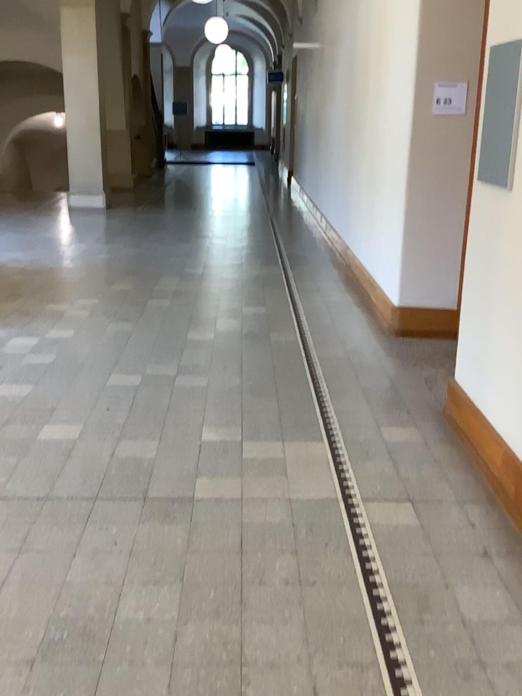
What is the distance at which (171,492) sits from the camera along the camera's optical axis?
130 inches

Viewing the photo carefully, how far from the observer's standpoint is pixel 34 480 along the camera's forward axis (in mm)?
3395

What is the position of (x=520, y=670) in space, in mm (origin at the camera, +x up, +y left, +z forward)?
(-934, -752, 2303)

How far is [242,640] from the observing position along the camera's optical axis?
2406 mm

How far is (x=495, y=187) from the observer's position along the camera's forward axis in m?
3.48

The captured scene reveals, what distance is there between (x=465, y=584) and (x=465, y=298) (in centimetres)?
162

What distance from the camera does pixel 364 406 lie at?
4.27 metres

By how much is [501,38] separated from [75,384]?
2828 mm

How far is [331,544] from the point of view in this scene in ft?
9.65

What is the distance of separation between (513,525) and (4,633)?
1.89 m

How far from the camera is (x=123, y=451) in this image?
12.1ft

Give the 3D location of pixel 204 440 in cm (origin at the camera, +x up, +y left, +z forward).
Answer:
(-45, 27, 383)

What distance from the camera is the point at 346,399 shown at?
4.36 m

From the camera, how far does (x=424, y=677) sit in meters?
2.24

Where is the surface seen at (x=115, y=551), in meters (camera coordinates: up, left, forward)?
(-0.74, 0.53, 2.86)

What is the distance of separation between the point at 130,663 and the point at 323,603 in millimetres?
661
